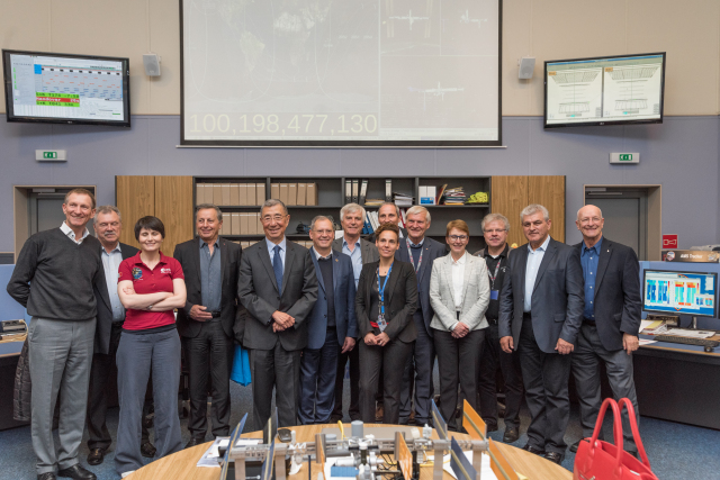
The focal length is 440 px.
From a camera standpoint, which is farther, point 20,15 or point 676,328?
point 20,15

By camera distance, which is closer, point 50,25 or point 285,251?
point 285,251

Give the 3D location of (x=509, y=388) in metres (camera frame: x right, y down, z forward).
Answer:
(1.17, 1.17, 3.46)

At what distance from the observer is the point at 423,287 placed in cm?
335

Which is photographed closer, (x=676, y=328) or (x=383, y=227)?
(x=383, y=227)

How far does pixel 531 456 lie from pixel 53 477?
2.80 metres

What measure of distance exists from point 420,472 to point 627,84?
5597 mm

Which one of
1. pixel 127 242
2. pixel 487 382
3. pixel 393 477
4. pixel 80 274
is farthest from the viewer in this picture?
pixel 127 242

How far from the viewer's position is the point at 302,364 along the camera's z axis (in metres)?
3.23

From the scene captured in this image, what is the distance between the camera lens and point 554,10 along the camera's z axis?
580 centimetres

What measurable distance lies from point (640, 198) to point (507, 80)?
2.51 meters

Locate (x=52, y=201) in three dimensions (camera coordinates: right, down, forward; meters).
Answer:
(-4.21, -0.52, 6.01)

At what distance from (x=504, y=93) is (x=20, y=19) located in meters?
6.30

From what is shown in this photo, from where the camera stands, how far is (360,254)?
350 centimetres

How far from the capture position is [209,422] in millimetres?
3633

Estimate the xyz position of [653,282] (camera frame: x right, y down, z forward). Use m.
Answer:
(2.55, 0.37, 3.82)

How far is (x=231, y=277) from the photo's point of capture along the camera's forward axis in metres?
3.17

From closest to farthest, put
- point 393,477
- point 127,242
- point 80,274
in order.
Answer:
1. point 393,477
2. point 80,274
3. point 127,242

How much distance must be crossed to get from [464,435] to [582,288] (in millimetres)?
1669

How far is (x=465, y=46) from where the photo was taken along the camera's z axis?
224 inches

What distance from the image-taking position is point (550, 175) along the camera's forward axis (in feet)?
18.6

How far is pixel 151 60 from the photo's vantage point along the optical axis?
5.43 m

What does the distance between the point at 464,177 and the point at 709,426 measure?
352cm
